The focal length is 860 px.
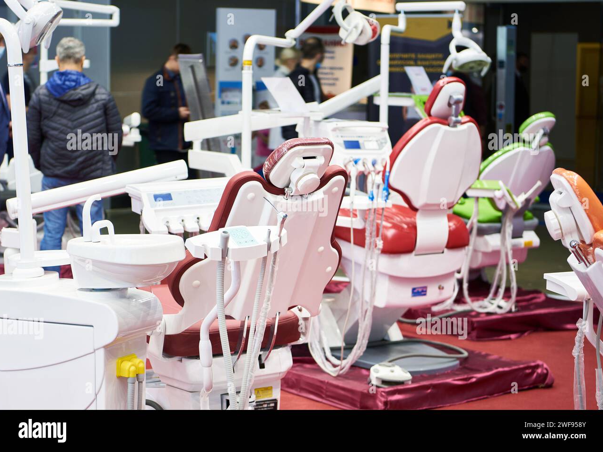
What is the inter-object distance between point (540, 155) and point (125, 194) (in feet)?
16.4

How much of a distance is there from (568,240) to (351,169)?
189 centimetres

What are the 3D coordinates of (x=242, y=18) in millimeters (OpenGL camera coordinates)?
(-555, 1952, -8102)

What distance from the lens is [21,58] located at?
8.18 ft

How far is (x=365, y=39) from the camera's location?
4695 millimetres

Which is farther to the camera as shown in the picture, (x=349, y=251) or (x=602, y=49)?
(x=602, y=49)

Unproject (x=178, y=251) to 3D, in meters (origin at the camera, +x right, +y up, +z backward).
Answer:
(-0.33, -0.07, -2.33)

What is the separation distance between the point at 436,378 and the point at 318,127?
59.1 inches

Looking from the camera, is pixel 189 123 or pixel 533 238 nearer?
pixel 189 123

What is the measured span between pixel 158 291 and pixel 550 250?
5.28 m

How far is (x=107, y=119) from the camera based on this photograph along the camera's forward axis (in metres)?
5.00

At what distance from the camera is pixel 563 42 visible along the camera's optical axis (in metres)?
9.89

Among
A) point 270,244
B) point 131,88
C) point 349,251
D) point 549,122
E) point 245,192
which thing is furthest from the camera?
point 131,88

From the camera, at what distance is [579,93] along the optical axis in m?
10.0

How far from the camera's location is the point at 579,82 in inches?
391

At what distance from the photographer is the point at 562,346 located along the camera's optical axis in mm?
4936

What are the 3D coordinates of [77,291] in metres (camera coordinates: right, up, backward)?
(-0.62, -0.18, -2.40)

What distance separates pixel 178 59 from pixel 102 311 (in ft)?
14.3

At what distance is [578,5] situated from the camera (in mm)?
9622

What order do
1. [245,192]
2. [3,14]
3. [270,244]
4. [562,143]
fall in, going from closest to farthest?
[270,244] → [245,192] → [3,14] → [562,143]

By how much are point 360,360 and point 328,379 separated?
0.36 metres

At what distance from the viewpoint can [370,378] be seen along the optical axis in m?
3.95

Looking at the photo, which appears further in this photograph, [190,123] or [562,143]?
[562,143]
